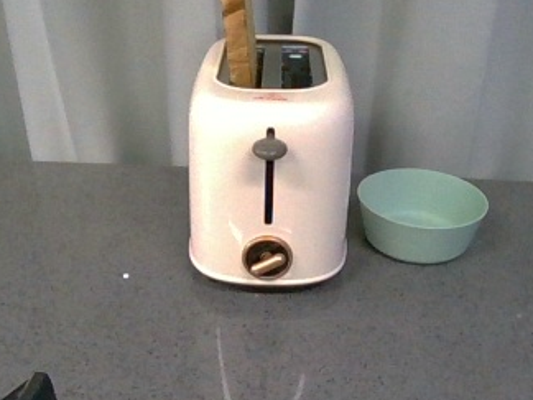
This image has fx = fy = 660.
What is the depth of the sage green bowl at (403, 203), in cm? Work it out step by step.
Actual size: about 11.6 cm
Edge pixels: (362, 215), (484, 215)
Apparent size = 484 - 362 = 122 px
Depth = focal length * actual size / apparent size = 660 * 11.6 / 122 = 62.8 cm
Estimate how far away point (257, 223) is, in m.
0.508
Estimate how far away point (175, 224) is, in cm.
65.8
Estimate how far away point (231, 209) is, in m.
0.507
